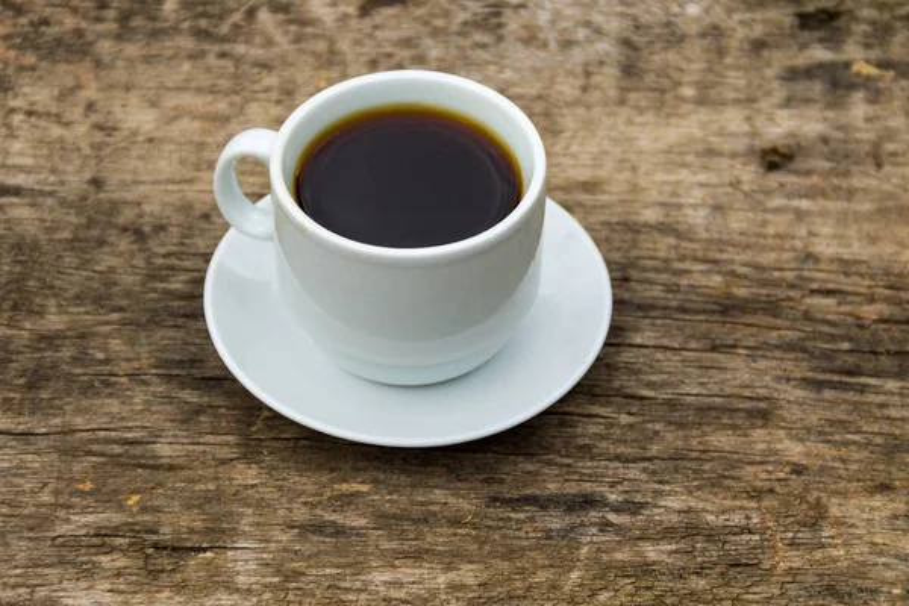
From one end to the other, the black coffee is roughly 7.3 cm.
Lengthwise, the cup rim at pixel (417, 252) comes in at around 8.5 cm.
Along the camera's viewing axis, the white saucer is 52.4 cm out.
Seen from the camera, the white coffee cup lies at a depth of 48.3 cm.
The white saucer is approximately 12.9 cm in width.
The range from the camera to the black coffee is 51.6 cm.
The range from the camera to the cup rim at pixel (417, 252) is 47.6 cm.
